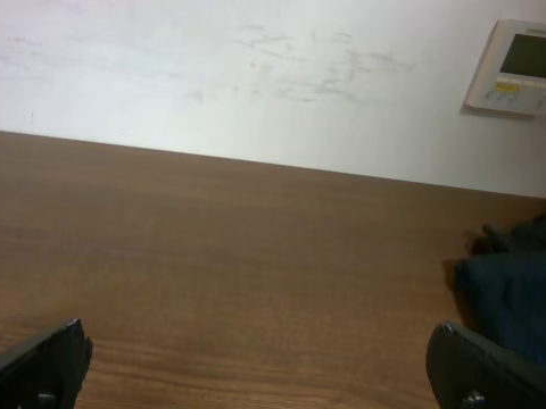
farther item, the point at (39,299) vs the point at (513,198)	The point at (513,198)
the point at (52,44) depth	53 cm
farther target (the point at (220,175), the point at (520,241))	The point at (220,175)
